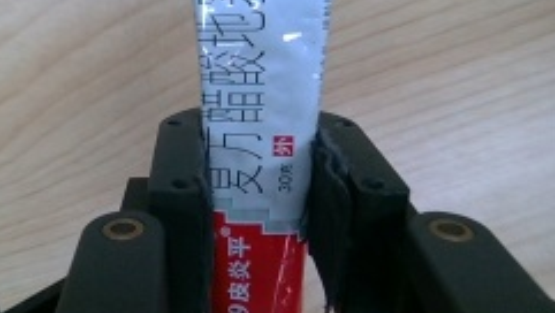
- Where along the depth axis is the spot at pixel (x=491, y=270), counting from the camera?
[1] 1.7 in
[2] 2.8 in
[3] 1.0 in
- 2
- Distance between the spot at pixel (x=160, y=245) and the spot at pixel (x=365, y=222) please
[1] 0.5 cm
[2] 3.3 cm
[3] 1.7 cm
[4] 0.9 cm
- 2
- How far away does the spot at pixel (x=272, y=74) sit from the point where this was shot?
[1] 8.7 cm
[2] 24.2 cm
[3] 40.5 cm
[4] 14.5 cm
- 1
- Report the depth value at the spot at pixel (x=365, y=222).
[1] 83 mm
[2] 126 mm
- 1
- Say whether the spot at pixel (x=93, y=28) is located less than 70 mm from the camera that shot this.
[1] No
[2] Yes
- 1
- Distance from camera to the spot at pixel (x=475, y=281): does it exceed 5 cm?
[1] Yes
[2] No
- 1
